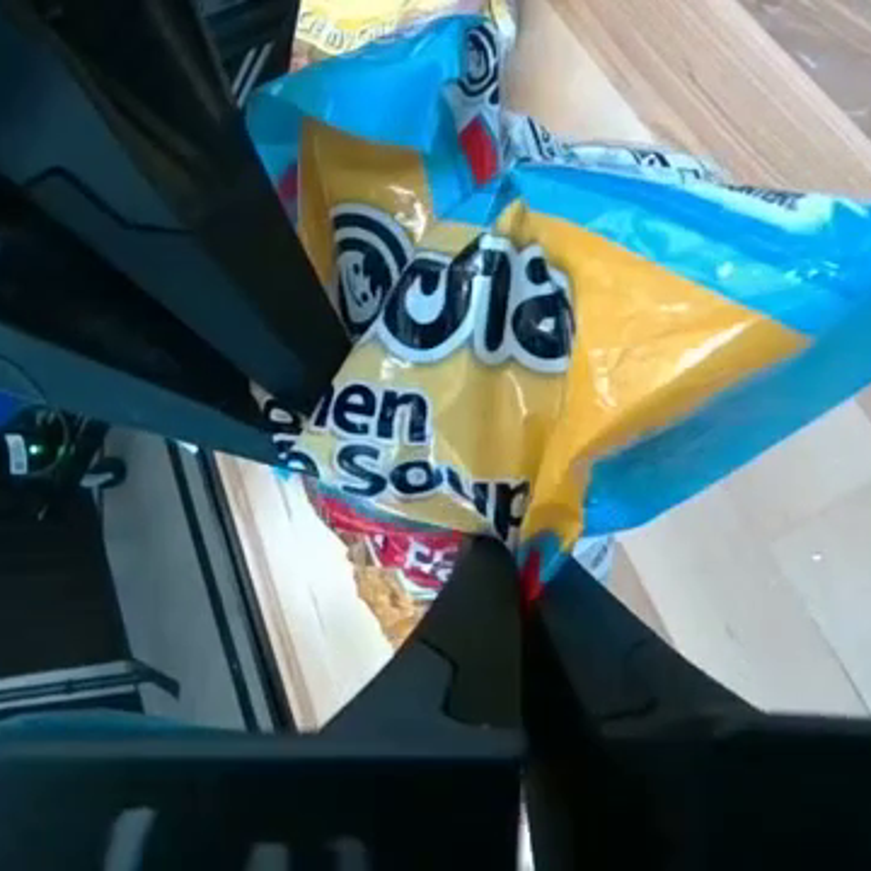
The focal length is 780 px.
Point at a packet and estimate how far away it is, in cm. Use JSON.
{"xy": [615, 313], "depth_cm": 8.8}
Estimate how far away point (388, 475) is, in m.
0.107
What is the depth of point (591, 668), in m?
0.068
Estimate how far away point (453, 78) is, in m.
0.106
